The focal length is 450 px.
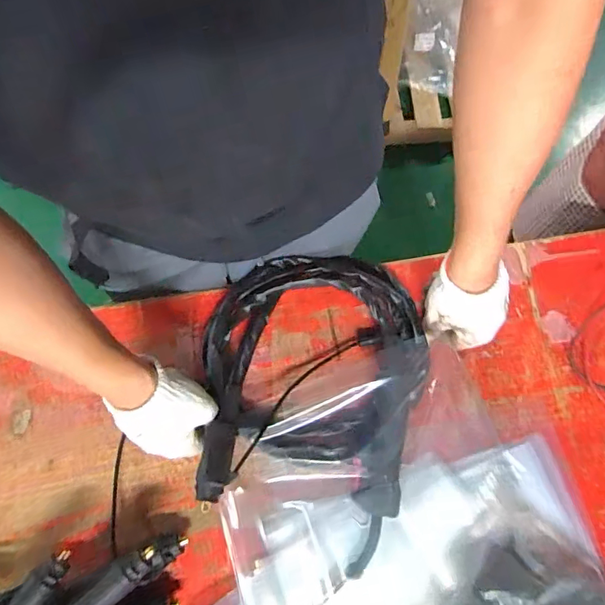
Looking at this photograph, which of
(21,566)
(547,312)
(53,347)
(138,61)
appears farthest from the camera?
(547,312)

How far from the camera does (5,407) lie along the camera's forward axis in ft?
1.825

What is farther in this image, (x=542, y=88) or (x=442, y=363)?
(x=442, y=363)

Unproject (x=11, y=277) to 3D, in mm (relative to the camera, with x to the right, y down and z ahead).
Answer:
(-218, -18, 338)

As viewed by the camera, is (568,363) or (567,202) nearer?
(568,363)

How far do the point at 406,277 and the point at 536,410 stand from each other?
23.0 centimetres

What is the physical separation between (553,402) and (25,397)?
65.1cm

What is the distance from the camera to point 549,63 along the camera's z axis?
31.1 cm

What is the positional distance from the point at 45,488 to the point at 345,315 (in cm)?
41.4

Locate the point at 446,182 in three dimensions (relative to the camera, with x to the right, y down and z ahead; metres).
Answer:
(0.452, -0.379, 1.422)

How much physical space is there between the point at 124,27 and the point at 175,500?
1.554ft

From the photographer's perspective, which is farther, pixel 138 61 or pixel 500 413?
pixel 500 413

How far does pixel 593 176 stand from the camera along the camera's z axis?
687 millimetres

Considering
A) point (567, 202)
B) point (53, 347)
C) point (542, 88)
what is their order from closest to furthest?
point (542, 88), point (53, 347), point (567, 202)

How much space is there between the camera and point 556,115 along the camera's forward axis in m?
0.334

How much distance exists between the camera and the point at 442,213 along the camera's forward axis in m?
1.427

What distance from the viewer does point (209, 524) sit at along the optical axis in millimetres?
524

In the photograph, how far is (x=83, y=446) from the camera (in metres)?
0.539

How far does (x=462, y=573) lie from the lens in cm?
47.2

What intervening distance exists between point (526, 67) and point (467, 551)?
467mm

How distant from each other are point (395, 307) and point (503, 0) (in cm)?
32.5

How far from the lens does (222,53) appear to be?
0.302m

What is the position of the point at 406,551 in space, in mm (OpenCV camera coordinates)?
(119, 286, 520)
